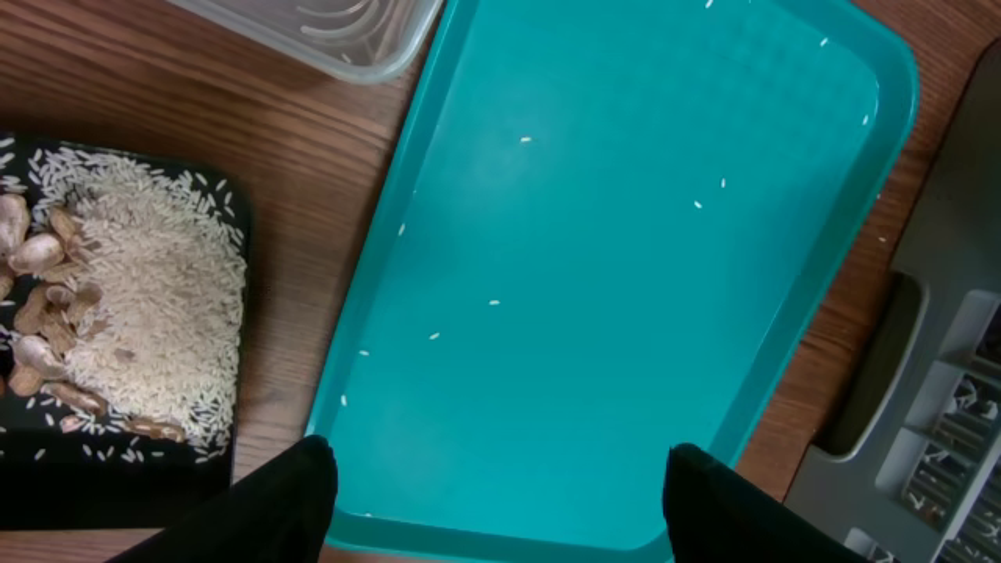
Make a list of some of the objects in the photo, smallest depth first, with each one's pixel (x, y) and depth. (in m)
- clear plastic container: [357, 41], 0.246 m
- black tray: [49, 477], 0.268 m
- teal plastic tray: [602, 236], 0.309 m
- gray plastic case: [907, 471], 0.353 m

